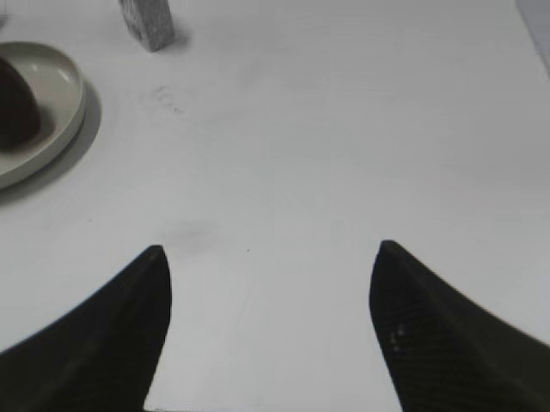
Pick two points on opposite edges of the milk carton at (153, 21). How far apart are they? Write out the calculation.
True size: about 5.2 cm
Edges: (127, 28), (171, 18)
Size in pixels = sqrt((171 - 127)^2 + (28 - 18)^2) = 45 px
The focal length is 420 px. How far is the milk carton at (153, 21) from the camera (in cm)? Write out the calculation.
Depth = focal length * true size / size in pixels = 420 * 5.2 / 45 = 48.5 cm
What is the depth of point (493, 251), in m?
0.31
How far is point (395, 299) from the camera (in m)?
0.10
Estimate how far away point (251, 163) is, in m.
0.39
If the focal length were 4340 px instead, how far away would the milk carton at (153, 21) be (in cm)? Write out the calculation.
Depth = focal length * true size / size in pixels = 4340 * 5.2 / 45 = 501.5 cm
